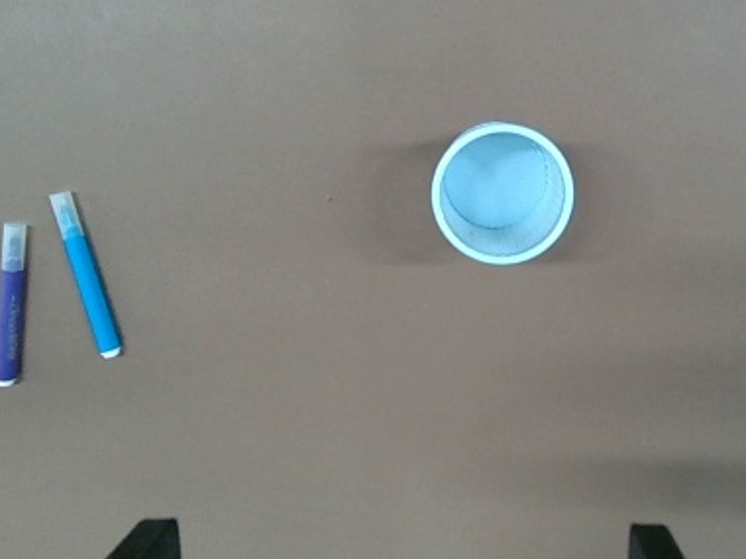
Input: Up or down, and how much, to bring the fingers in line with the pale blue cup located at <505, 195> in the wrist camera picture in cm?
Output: Up: 6.5 cm.
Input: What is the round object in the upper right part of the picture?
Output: A light blue cup
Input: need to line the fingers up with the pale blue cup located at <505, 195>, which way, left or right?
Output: Right.
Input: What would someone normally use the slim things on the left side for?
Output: They are normally used for drawing, colouring or writing.
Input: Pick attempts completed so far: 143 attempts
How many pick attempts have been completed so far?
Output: So far, 143 pick attempts have been completed.
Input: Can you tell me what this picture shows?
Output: Seen from above, a light blue cup and two capped markers, one blue and one purple, sit on a plain brownish-grey surface, with two dark gripper tips at the bottom edge.
